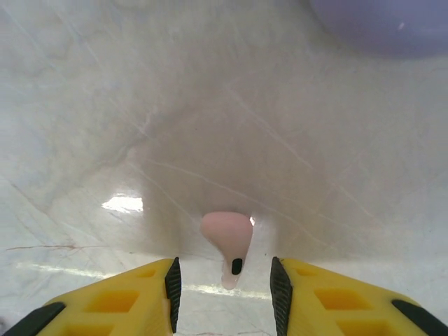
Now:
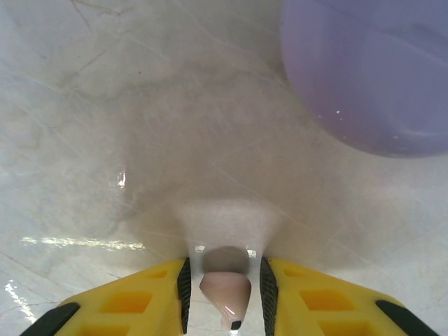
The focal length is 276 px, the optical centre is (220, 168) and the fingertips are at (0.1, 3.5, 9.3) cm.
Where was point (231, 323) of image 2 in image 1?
[231, 262]
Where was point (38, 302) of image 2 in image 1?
[32, 245]
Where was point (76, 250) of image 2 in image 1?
[81, 181]
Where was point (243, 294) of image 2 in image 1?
[245, 236]
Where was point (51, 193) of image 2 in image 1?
[68, 110]
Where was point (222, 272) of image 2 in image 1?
[224, 212]
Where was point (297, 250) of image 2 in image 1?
[301, 196]
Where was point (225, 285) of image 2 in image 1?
[226, 228]
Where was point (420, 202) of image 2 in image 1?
[422, 146]
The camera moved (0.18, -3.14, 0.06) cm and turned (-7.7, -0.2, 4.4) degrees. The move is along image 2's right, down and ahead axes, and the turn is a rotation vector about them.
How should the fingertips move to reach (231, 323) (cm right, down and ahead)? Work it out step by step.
Same point in image 1: (231, 262)
Lens distortion: small
With the camera's turn undone = (231, 262) rotated by (7.7, 0.2, -4.4) degrees = (237, 221)
Shift in y = 221 − 323 = -102 px
Pixels from centre = 221 − 168 = 53 px
Depth = (focal length × move down − pixels from centre × move ahead) ÷ shift = (276 × (-3.14) − 53 × 0.06) ÷ (-102) = (-866.64 − 3.18) ÷ (-102) = -869.82 ÷ (-102) = 8.5 cm
Right of the camera = (x − centre x) × depth ÷ focal length = (231 − 220) × 8.5 ÷ 276 = 0.3 cm
Down from the camera = (y − centre y) × depth ÷ focal length = (323 − 168) × 8.5 ÷ 276 = 4.8 cm
Offset = (right, down, depth) − fingertips = (0.3, 4.8, 8.5) − (0.1, 3.5, 9.3) = (0.2, 1.3, -0.8) cm
Would the fingertips close on that exact spot? yes
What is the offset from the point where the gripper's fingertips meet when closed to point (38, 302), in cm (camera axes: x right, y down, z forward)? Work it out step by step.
Same point in image 1: (32, 245)
Lens distortion: small
With the camera's turn undone = (32, 245) rotated by (7.7, 0.2, -4.4) degrees = (44, 220)
Shift in y = 220 − 302 = -82 px
Pixels from centre = 220 − 168 = 52 px
Depth = (focal length × move down − pixels from centre × move ahead) ÷ shift = (276 × (-3.14) − 52 × 0.06) ÷ (-82) = (-866.64 − 3.12) ÷ (-82) = -869.76 ÷ (-82) = 10.6 cm
Right of the camera = (x − centre x) × depth ÷ focal length = (38 − 220) × 10.6 ÷ 276 = -7.0 cm
Down from the camera = (y − centre y) × depth ÷ focal length = (302 − 168) × 10.6 ÷ 276 = 5.1 cm
Offset = (right, down, depth) − fingertips = (-7.0, 5.1, 10.6) − (0.1, 3.5, 9.3) = (-7.1, 1.6, 1.3) cm
Would the fingertips close on that exact spot? no
